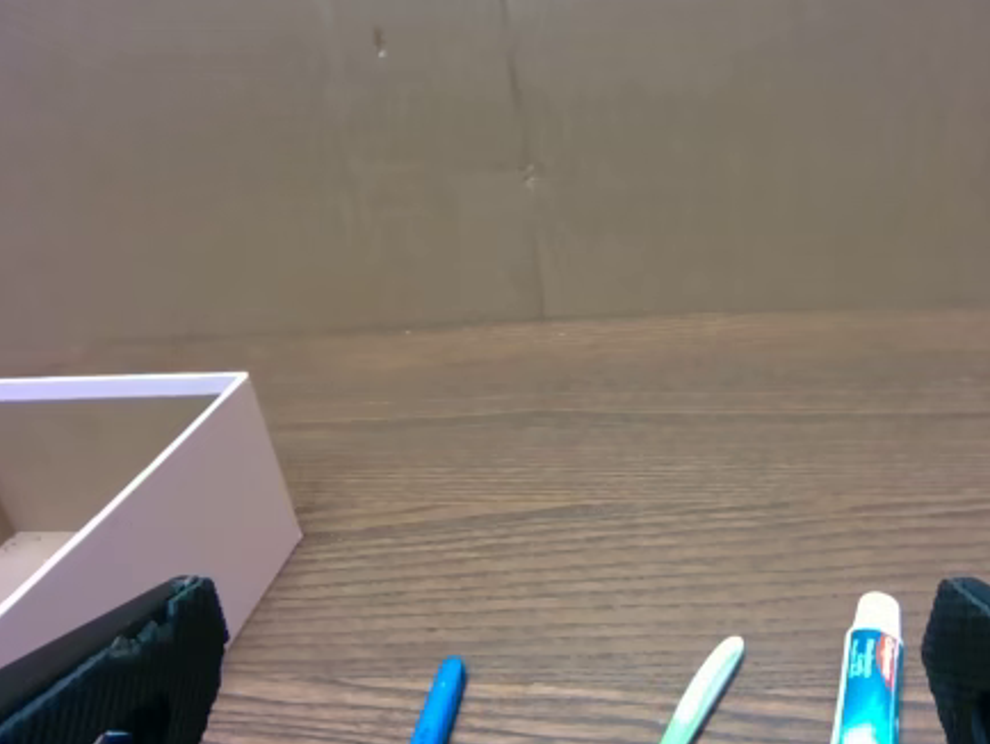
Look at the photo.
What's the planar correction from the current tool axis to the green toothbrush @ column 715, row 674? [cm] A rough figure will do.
Right: 6 cm, down: 17 cm.
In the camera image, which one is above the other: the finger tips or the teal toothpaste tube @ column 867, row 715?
The finger tips.
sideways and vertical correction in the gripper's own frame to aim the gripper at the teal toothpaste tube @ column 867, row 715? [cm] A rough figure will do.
Right: 11 cm, down: 15 cm.
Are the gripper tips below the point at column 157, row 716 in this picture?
No.
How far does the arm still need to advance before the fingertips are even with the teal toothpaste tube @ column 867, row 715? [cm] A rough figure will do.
11 cm.
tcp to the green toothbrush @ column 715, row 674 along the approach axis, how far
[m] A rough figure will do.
0.14 m.
